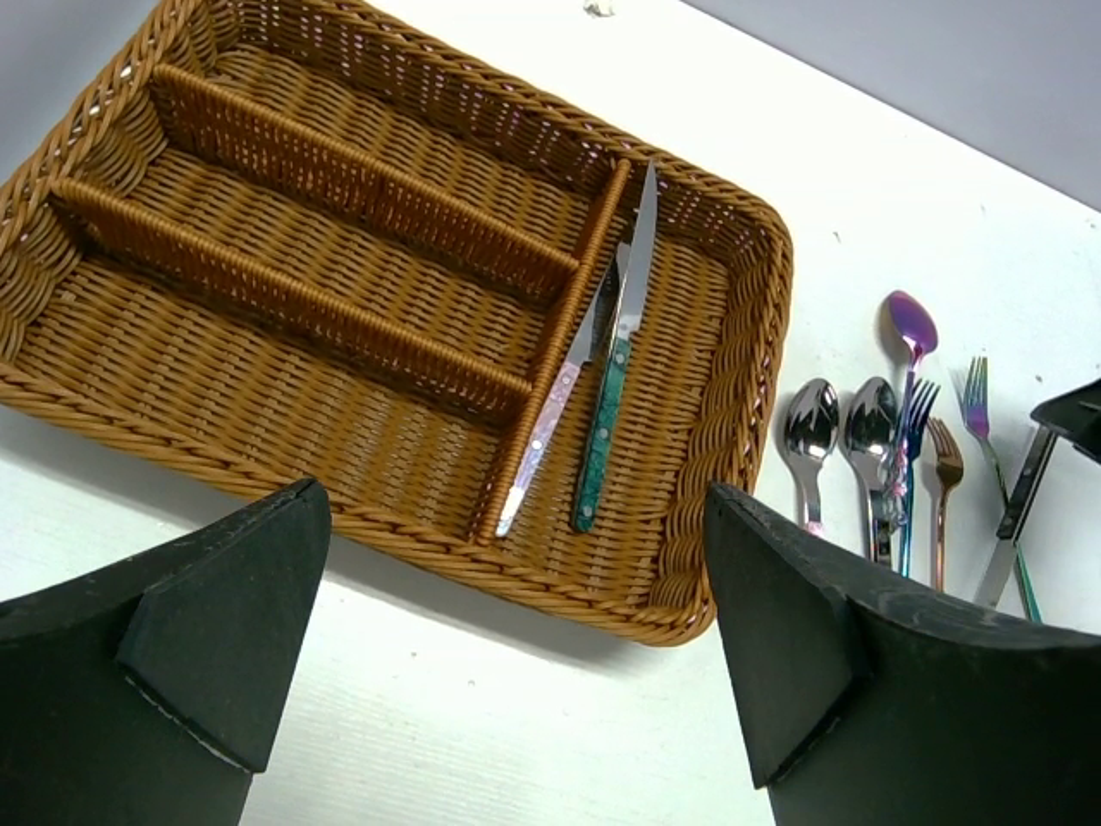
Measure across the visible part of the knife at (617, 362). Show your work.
Actual size ≈ 23.0 cm
Edge pixels: (582, 531), (657, 174)
Size in pixels = √((657 - 582)² + (531 - 174)²) = 365 px
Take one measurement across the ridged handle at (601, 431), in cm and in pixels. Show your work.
Actual size ≈ 11.8 cm
Edge pixels: (580, 531), (622, 336)
Size in pixels = √((622 - 580)² + (531 - 336)²) = 199 px
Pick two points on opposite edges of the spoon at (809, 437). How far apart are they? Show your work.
Actual size ≈ 8.5 cm
Edge pixels: (800, 505), (818, 379)
Size in pixels = √((818 - 800)² + (505 - 379)²) = 127 px
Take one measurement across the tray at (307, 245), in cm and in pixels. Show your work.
Actual size ≈ 39.8 cm
Edge pixels: (40, 149), (764, 429)
Size in pixels = √((764 - 40)² + (429 - 149)²) = 776 px
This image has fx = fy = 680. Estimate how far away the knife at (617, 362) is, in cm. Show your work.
Distance from the camera = focal length × actual size / size in pixels = 680 × 23.0 / 365 = 42.8 cm
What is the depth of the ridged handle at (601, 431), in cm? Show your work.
Distance from the camera = focal length × actual size / size in pixels = 680 × 11.8 / 199 = 40.3 cm
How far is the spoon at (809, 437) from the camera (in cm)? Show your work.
Distance from the camera = focal length × actual size / size in pixels = 680 × 8.5 / 127 = 45.5 cm
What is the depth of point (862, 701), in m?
0.075
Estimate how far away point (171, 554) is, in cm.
9.8
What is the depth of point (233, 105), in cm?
36.1
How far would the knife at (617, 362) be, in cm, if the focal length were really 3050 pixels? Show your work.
Distance from the camera = focal length × actual size / size in pixels = 3050 × 23.0 / 365 = 192.2 cm
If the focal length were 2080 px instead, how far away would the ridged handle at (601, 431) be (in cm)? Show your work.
Distance from the camera = focal length × actual size / size in pixels = 2080 × 11.8 / 199 = 123.3 cm
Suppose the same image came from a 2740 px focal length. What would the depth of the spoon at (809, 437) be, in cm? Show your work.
Distance from the camera = focal length × actual size / size in pixels = 2740 × 8.5 / 127 = 183.4 cm
